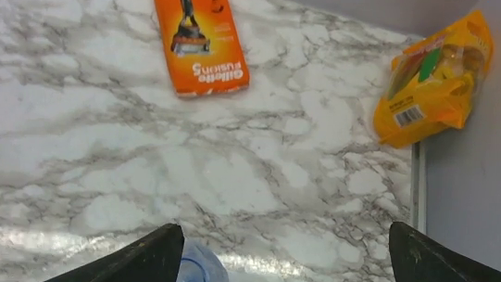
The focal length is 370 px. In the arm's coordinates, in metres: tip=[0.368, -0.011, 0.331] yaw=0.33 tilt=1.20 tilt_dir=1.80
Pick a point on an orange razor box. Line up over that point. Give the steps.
Orange razor box: at (205, 56)
Where the gripper would land: (234, 278)
Offset right in the picture: about -0.052 m
Offset up in the picture: about 0.286 m
Picture right, in the arm's axes = (cos(yaw), sin(yaw)) = (cos(0.33), sin(0.33)) = (0.946, 0.324)
Picture up, in the arm's axes = (-sin(yaw), cos(yaw)) = (-0.324, 0.946)
Move = offset right * picture right + offset up * picture up = -0.052 * (0.946, 0.324) + 0.286 * (-0.324, 0.946) = (-0.142, 0.254) m
New position = tip + move = (0.368, -0.011) + (-0.142, 0.254) = (0.226, 0.243) m
Distance to move = sqrt((-0.142)^2 + 0.254^2) = 0.291 m
Lined up before moving (within 0.02 m)? 0.291 >= 0.02, so no
